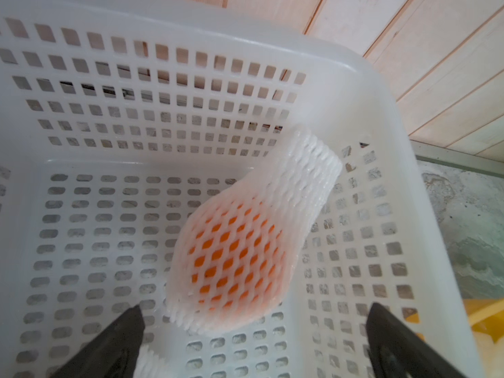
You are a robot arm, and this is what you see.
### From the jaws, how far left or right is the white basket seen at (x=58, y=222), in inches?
I'd say 5.3 inches left.

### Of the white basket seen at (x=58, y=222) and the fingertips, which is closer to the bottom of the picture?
The fingertips are closer to the bottom edge than the white basket seen at (x=58, y=222).

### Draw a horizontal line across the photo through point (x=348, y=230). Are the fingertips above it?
No.

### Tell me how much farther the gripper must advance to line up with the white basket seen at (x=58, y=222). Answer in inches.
Something like 2.7 inches.

